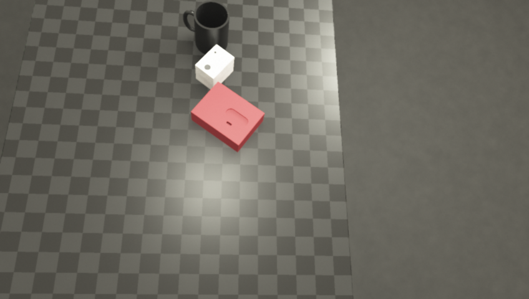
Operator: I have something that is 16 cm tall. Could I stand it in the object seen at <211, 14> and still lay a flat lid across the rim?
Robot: No.
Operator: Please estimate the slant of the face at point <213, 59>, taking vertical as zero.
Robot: 90 deg.
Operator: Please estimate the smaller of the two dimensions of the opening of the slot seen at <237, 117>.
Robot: 2 cm.
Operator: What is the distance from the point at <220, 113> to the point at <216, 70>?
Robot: 10 cm.
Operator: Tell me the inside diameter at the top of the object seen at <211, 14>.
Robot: 7 cm.
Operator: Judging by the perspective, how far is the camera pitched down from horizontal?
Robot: 67 deg.
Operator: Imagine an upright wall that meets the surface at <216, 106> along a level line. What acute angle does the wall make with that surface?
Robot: 90 deg.
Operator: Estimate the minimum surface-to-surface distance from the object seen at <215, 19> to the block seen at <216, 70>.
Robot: 1 cm.
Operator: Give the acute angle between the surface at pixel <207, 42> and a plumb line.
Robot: 0 deg.
